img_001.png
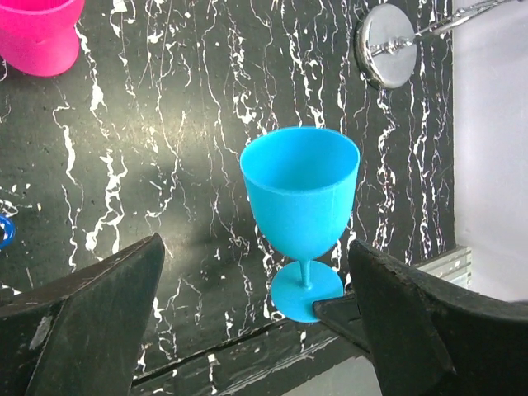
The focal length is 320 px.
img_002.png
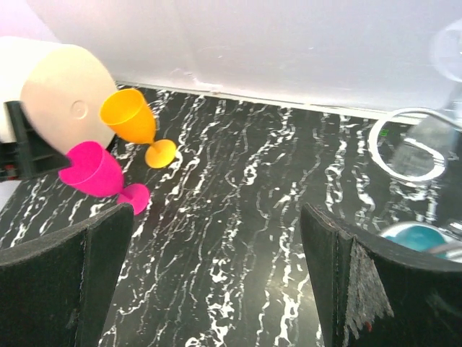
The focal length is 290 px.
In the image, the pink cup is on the left.
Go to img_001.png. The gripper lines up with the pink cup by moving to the left.
